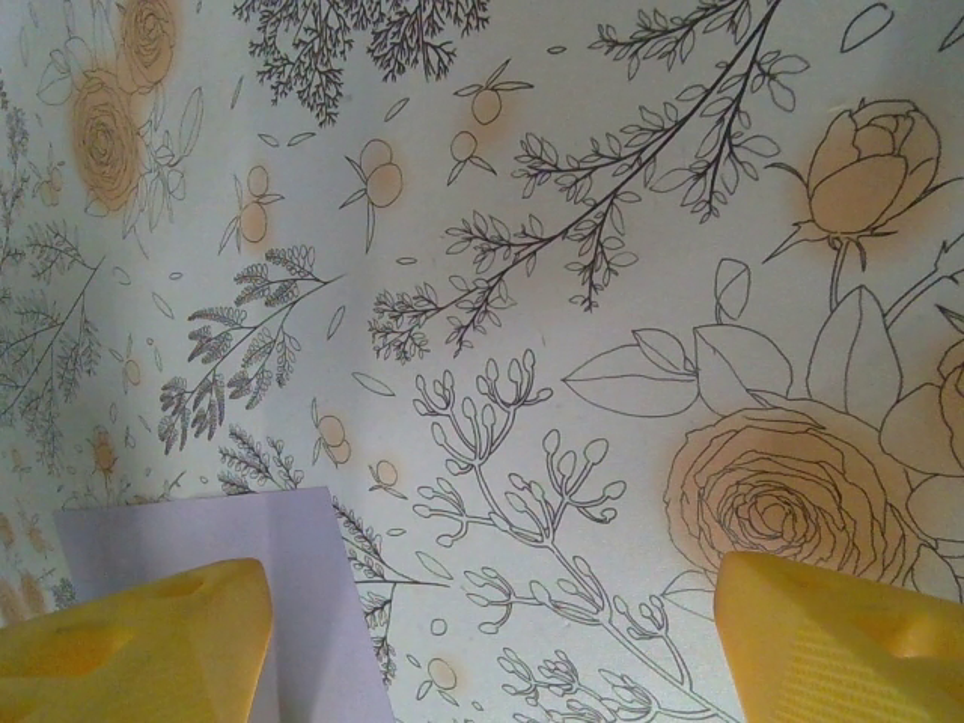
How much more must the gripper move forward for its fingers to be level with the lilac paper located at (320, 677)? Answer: 54 millimeters
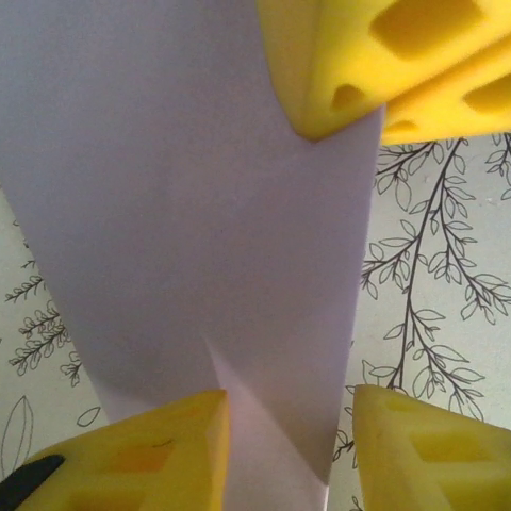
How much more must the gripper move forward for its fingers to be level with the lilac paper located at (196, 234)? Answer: 29 millimeters
